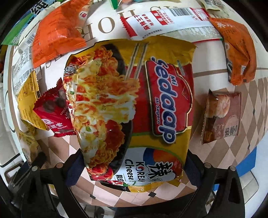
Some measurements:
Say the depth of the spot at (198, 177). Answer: Around 61 millimeters.
